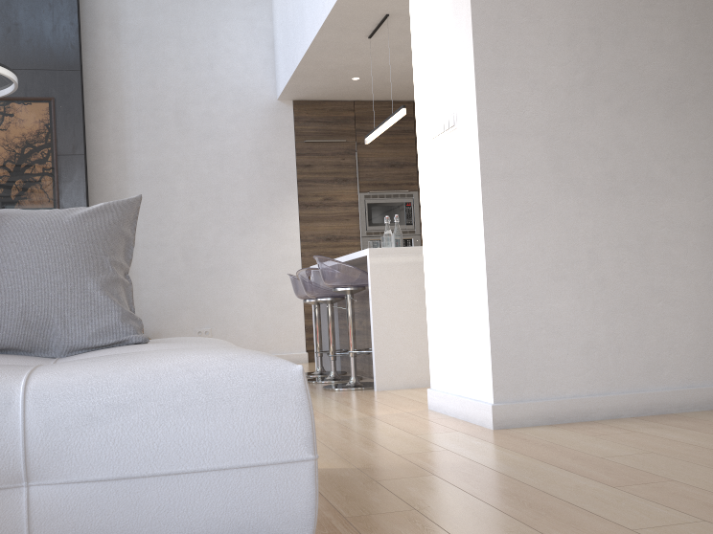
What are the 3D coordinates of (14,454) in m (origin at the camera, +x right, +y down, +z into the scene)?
(-0.57, 0.32, 1.41)

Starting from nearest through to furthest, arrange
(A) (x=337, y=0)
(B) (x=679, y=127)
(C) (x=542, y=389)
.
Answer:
1. (C) (x=542, y=389)
2. (B) (x=679, y=127)
3. (A) (x=337, y=0)

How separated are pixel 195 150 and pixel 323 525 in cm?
629

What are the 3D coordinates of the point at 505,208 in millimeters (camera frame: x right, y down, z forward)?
(588, -232, 3367)

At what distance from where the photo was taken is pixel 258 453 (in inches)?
59.4

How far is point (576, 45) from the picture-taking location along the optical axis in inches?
137

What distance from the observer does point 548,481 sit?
231 centimetres

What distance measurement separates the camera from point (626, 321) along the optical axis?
3.47m

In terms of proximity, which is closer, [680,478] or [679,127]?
[680,478]

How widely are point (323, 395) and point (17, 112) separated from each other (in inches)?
160

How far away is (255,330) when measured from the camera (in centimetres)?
789

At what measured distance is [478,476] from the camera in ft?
7.99

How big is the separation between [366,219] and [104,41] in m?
2.90

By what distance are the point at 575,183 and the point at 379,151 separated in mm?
4944

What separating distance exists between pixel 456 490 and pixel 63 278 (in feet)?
3.80

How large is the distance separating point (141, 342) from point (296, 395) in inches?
28.5

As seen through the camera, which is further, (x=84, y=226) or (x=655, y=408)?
(x=655, y=408)

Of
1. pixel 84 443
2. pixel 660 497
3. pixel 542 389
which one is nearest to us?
pixel 84 443

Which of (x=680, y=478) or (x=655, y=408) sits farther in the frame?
(x=655, y=408)

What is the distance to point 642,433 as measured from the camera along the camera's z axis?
3.01m

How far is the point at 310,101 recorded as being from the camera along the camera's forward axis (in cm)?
815

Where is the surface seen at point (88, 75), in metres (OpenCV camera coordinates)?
(-2.41, -1.73, 7.67)

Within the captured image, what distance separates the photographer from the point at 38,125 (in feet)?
23.7
